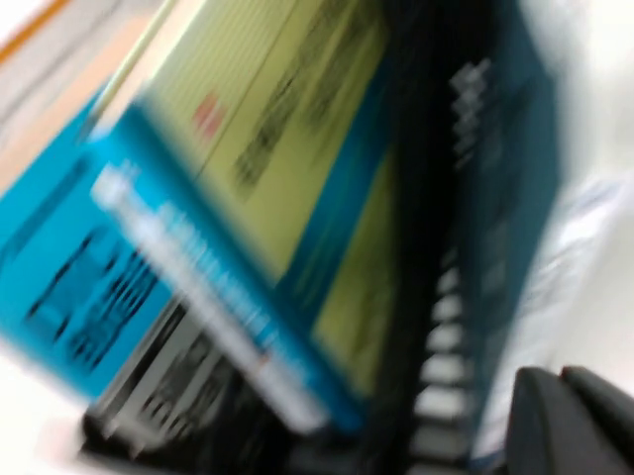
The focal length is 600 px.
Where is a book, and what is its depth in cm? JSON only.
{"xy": [91, 314], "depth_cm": 30.6}
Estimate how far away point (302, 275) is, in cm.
31.6
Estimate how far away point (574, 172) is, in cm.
17.6
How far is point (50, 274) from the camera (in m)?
0.284
